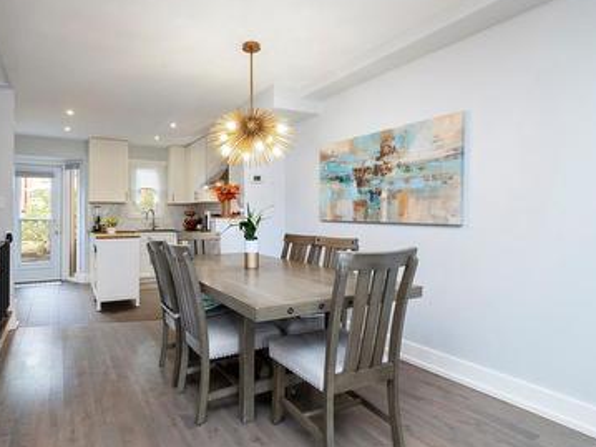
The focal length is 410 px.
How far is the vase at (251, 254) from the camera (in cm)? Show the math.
Endpoints: (251, 239), (251, 269)
Actual size ≈ 21.1 cm
Apparent size = 269 − 239 = 30 px
Distance from the camera = focal length × actual size ÷ apparent size = 410 × 21.1 ÷ 30 = 288.4 cm
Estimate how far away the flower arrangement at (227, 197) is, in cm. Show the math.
Endpoints: (226, 182), (226, 217)
Actual size ≈ 35.1 cm
Apparent size = 217 − 182 = 35 px
Distance from the camera = focal length × actual size ÷ apparent size = 410 × 35.1 ÷ 35 = 411.2 cm
